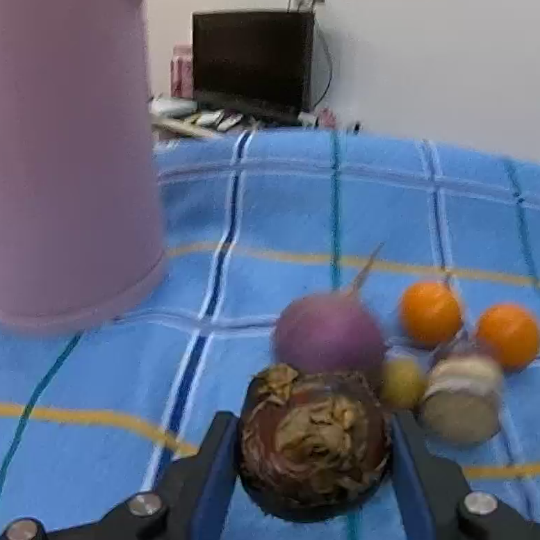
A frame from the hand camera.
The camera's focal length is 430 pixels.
If you stretched a string from the tall lilac kettle at (25, 46) straight to the wrinkled dark purple-brown fruit at (315, 444), how long would it be (cm)? Leave out the unit.
20.2
For a two-finger grasp, how wide is the wrinkled dark purple-brown fruit (cm)? Leave out the unit.
3.9
Of the tall lilac kettle and the wrinkled dark purple-brown fruit, which has the smaller depth?
wrinkled dark purple-brown fruit
